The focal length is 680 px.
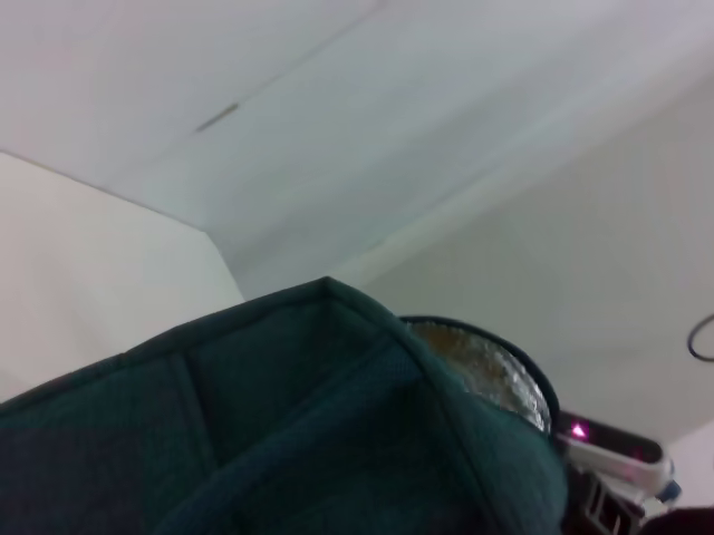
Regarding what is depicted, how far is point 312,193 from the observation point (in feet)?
2.866

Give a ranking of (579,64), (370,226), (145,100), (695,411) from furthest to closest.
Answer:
(695,411), (370,226), (579,64), (145,100)

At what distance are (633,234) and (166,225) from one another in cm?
104.0

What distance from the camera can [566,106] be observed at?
104.9cm

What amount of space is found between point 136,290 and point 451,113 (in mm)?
463

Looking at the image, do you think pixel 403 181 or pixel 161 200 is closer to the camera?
pixel 161 200

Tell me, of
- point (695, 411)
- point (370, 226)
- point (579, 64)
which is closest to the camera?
point (579, 64)

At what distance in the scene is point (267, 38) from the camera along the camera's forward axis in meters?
0.522

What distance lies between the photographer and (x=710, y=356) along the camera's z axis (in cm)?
135.2

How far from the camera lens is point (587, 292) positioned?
1427mm

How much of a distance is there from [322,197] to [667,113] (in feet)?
2.835

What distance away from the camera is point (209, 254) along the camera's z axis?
2.607ft

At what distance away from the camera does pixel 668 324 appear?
1384mm

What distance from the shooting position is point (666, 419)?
4.521 feet

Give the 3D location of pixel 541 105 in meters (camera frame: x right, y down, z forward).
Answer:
(0.276, -0.239, 0.988)

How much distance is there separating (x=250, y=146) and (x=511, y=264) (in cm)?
90.5

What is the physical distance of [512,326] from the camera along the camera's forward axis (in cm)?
144.8

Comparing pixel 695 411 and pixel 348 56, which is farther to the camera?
pixel 695 411

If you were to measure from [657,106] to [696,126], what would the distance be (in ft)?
0.324

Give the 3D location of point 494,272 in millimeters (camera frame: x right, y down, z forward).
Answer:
(310, 4, 1458)

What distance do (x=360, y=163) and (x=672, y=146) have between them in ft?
2.756

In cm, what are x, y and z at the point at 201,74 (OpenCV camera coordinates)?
(-11.4, -15.1, 52.3)
